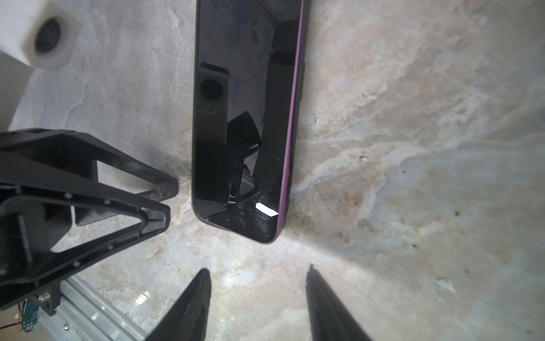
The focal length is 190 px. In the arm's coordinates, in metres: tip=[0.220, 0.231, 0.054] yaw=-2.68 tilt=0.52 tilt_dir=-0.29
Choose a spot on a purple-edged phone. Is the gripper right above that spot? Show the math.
Purple-edged phone: pixel (250, 36)
Spot straight below the gripper: (279, 240)
Offset right in the image ≈ -0.018 m
Offset up in the image ≈ 0.124 m
Image right, in the arm's axes = (cos(yaw), sin(yaw)) = (cos(-2.68), sin(-2.68)) = (-0.895, -0.445)
Image up, in the arm's axes = (-sin(yaw), cos(yaw)) = (0.445, -0.895)
Move = offset right · image right + offset up · image up = -0.018 · (-0.895, -0.445) + 0.124 · (0.445, -0.895) = (0.071, -0.103) m
Target = tip + move = (0.220, 0.231) + (0.071, -0.103) = (0.291, 0.128) m
Length of the move = √(0.071² + (-0.103)²) = 0.125 m
Lined up (within 0.02 m)? 0.125 ≥ 0.02, so no
